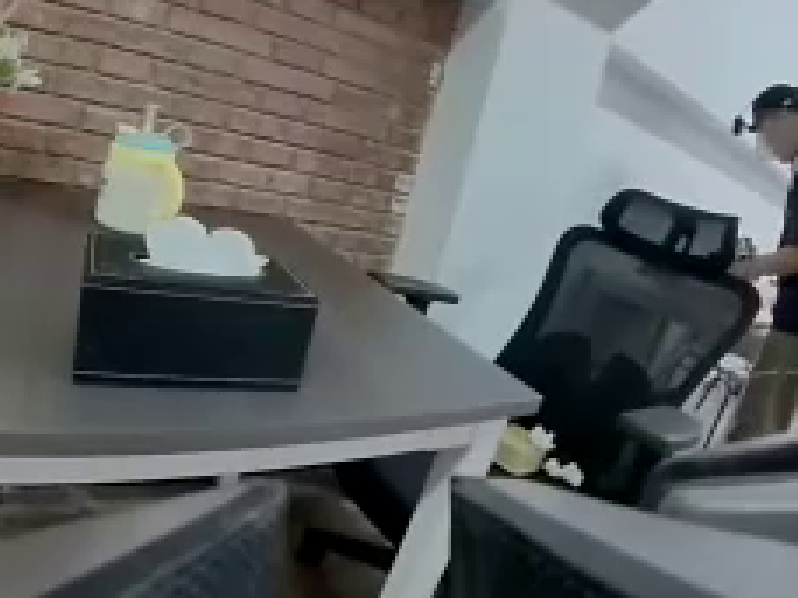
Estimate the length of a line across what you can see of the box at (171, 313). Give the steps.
Real span ≈ 19.8 cm
Edge pixels: (83, 304), (312, 329)
Span in pixels = √((312 − 83)² + (329 − 304)²) = 230 px
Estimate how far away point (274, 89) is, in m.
1.163
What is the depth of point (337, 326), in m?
0.690
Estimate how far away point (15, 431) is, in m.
0.321
